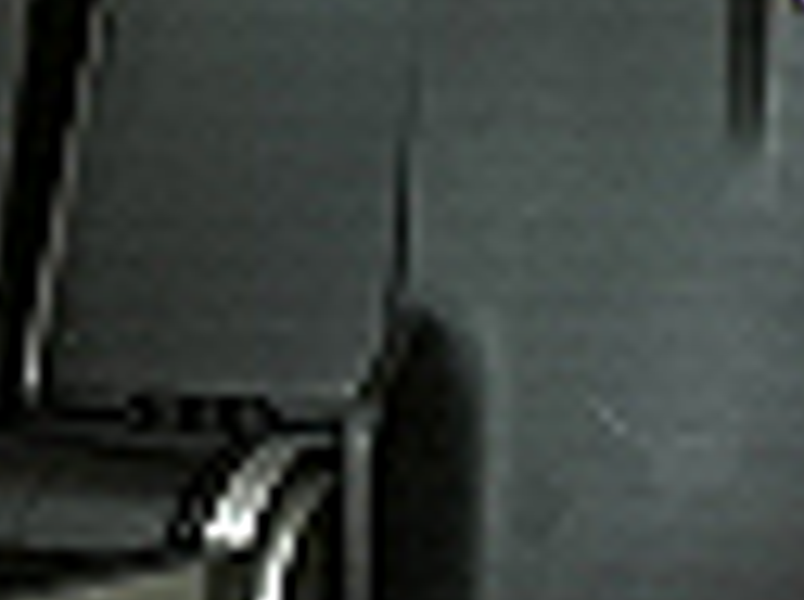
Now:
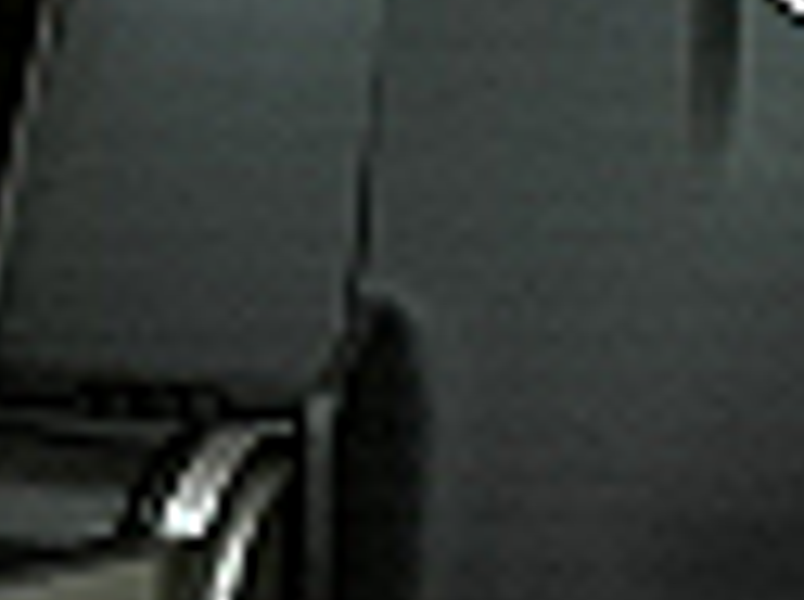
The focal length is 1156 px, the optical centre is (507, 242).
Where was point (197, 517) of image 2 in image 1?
[243, 528]
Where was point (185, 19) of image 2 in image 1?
[227, 37]
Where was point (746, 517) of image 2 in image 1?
[784, 526]
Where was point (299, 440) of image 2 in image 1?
[338, 453]
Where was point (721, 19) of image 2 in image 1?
[750, 30]
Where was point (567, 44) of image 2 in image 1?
[601, 56]
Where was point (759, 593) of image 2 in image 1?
out of view
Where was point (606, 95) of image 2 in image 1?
[639, 107]
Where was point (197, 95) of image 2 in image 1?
[240, 112]
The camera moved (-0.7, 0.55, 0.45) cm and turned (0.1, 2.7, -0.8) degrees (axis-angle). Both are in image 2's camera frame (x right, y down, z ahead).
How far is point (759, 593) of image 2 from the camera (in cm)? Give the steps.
Same point in image 1: out of view, so can't triangulate
Depth ≈ 40.4 cm
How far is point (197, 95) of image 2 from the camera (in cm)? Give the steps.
Same point in image 1: (240, 112)
Lens distortion: small
With the camera's turn undone = (240, 112) rotated by (-0.1, -2.7, 0.8) degrees = (184, 108)
Shift in x = 184 - 197 = -13 px
Pixels from centre = 184 - 507 = -323 px
Depth = (focal length × move right - pixels from centre × move ahead) / shift = (1156 × (-0.7) - (-323) × 0.45) / (-13) = (-809.2 - (-145.35)) / (-13) = -663.85 / (-13) = 51.1 cm
